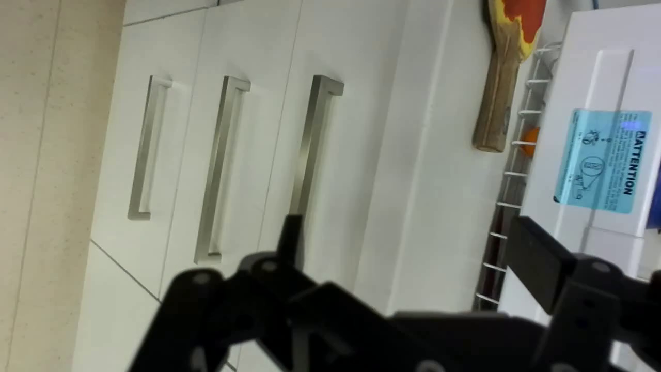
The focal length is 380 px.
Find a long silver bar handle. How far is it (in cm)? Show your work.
Location: (235, 84)
Endpoints: (206, 260), (237, 78)
Size in the image = sqrt((237 - 206)^2 + (260 - 78)^2) = 185 px
Physical size ≈ 24.0 cm
Depth = focal length * physical size / size in the image = 380 * 24.0 / 185 = 49.3 cm
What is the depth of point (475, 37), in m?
0.323
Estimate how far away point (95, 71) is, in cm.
95.6
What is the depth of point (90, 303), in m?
0.874
